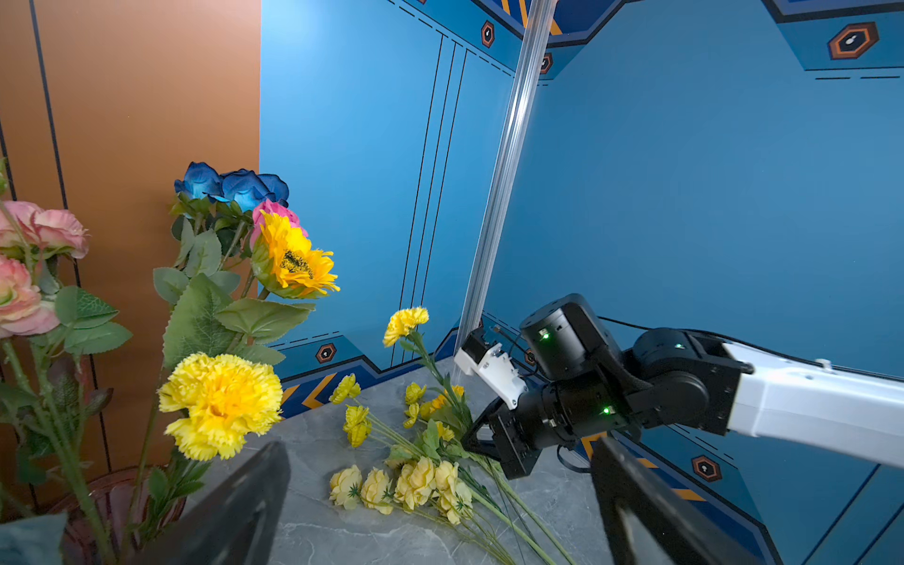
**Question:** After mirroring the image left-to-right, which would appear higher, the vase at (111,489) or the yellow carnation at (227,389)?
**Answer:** The yellow carnation.

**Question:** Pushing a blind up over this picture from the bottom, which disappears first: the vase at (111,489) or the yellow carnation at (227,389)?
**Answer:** The vase.

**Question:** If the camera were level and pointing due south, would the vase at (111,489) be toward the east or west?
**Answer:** East.

